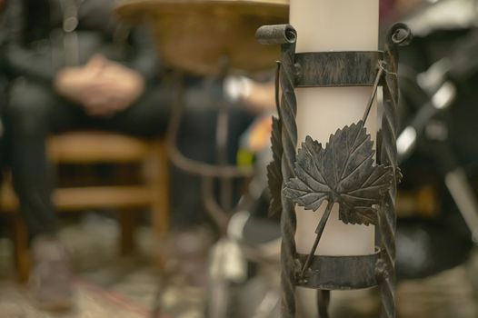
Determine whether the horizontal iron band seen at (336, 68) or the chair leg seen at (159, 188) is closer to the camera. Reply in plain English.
The horizontal iron band, I think.
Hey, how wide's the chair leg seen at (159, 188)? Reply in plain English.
4 cm or so.
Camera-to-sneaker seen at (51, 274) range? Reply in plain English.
Somewhere near 232 cm.
